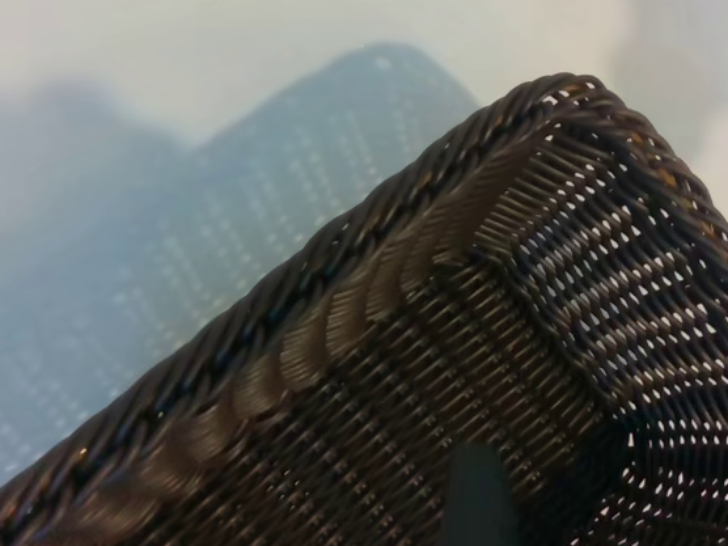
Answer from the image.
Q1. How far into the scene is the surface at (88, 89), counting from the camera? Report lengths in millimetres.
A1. Estimated at 267 millimetres.

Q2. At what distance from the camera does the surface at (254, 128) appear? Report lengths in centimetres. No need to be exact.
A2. Its depth is about 29 centimetres.

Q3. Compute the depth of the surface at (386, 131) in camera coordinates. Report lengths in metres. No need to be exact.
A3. It's 0.30 metres away.

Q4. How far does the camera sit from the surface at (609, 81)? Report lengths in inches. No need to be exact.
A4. That's 13 inches.

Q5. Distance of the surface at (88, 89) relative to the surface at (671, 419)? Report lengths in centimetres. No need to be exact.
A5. Looks like 27 centimetres.

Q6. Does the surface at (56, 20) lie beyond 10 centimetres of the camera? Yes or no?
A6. yes

